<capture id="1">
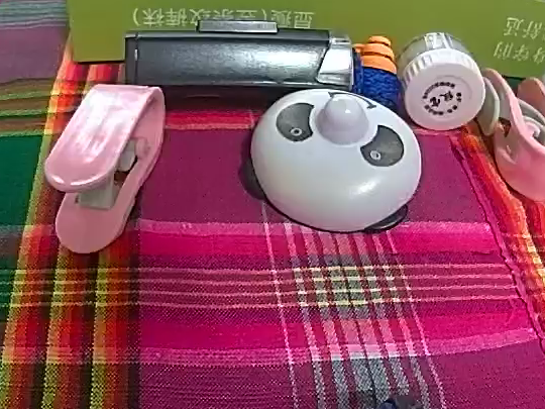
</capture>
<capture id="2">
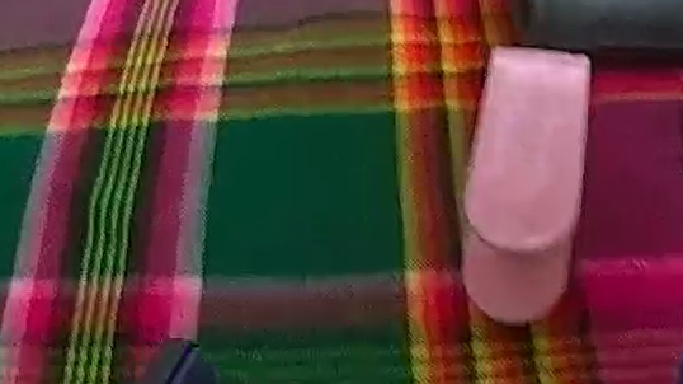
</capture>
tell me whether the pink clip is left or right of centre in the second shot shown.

Right.

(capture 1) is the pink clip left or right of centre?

Left.

